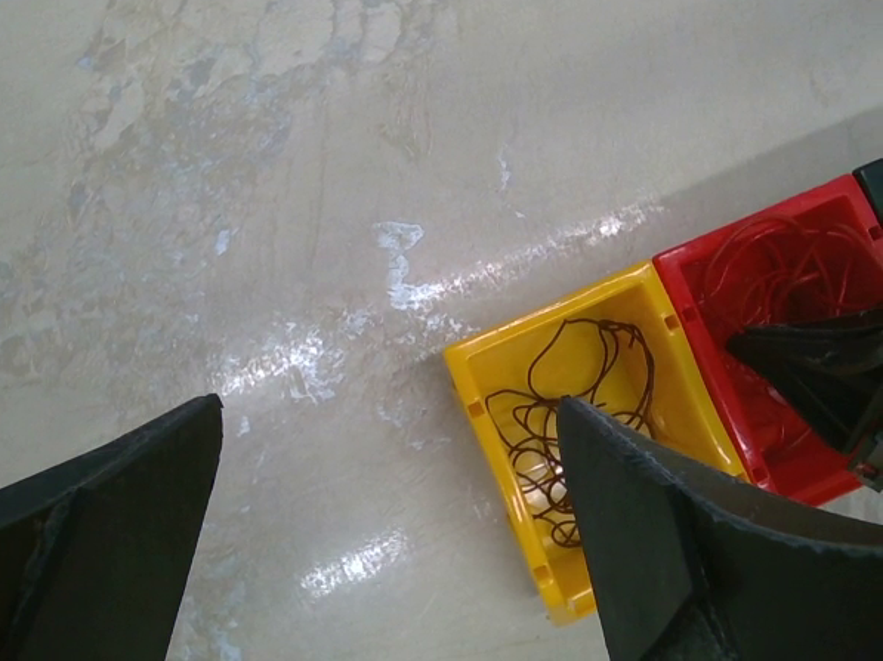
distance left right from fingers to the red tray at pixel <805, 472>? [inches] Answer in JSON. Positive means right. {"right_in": 9.5}
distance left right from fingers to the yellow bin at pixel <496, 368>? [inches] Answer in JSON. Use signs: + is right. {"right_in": 2.3}
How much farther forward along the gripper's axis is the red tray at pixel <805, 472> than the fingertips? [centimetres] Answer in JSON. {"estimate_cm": 7.3}
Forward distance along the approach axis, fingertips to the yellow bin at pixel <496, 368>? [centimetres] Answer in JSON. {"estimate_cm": 13.5}
